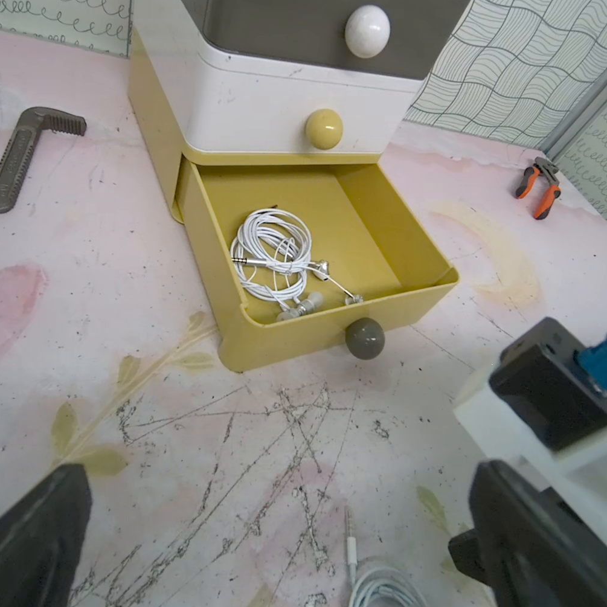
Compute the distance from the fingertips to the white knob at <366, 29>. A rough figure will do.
~0.25m.
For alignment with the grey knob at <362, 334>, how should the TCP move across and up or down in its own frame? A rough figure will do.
Right 0.06m, then down 0.09m.
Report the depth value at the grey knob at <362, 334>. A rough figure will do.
~0.29m.
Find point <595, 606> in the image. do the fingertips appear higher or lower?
Higher.
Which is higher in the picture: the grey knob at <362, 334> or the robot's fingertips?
The grey knob at <362, 334>.
